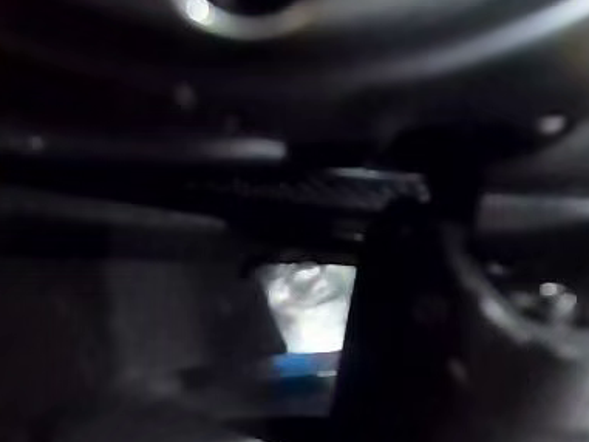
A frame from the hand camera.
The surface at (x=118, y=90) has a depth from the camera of 0.051 m.
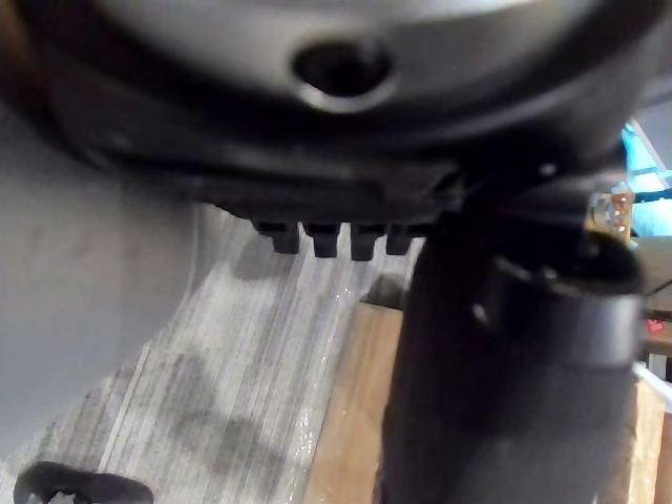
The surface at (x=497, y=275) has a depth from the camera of 0.046 m.
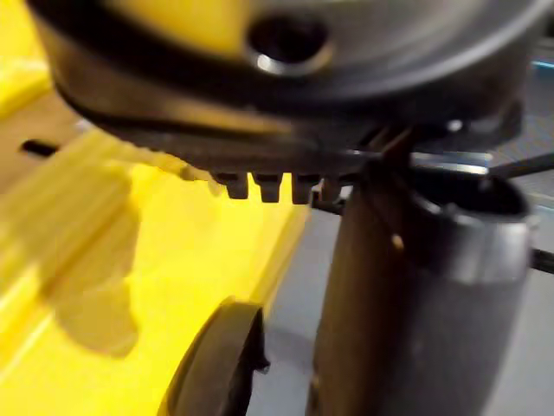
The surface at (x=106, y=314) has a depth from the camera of 0.096 m.
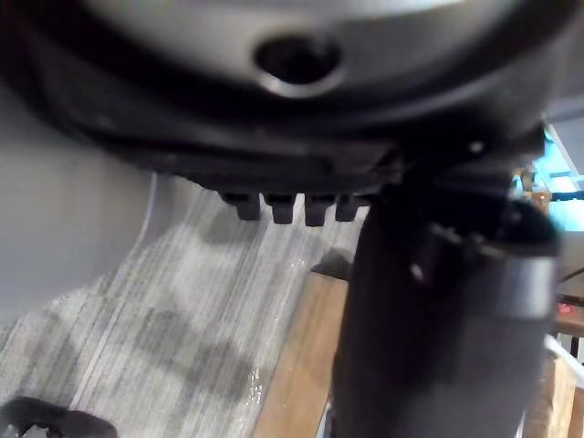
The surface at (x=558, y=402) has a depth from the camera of 0.342 m.
